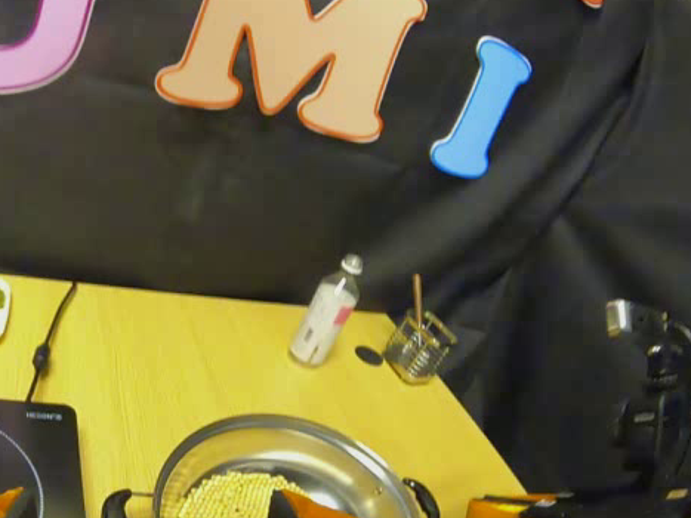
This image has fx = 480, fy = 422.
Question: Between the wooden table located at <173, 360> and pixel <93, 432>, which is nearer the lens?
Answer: Pixel <93, 432>

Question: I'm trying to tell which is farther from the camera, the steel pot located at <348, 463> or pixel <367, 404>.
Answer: Pixel <367, 404>

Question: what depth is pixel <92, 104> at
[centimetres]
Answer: 49.7 cm

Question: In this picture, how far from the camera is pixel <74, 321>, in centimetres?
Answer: 54.8 cm

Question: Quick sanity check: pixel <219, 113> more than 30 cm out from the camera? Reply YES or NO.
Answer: YES

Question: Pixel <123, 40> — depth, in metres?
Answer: 0.470 m

